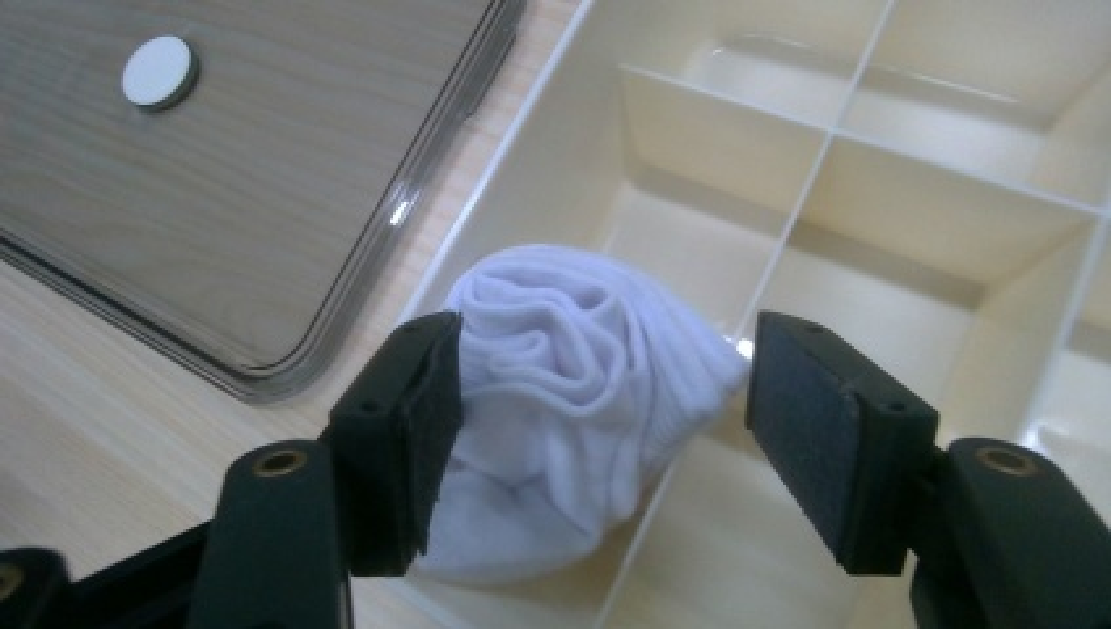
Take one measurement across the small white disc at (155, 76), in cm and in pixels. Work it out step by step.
Actual size ≈ 3.6 cm
Endpoints: (131, 102), (188, 44)
Size in the image = √((188 − 131)² + (102 − 44)²) = 81 px
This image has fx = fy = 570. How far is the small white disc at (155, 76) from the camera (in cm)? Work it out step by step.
Depth = focal length × actual size / size in the image = 570 × 3.6 / 81 = 25.3 cm
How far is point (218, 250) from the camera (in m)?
0.23
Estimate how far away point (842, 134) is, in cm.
12.8
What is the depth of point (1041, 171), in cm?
15.2
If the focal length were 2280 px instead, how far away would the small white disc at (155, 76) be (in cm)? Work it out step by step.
Depth = focal length × actual size / size in the image = 2280 × 3.6 / 81 = 101.3 cm
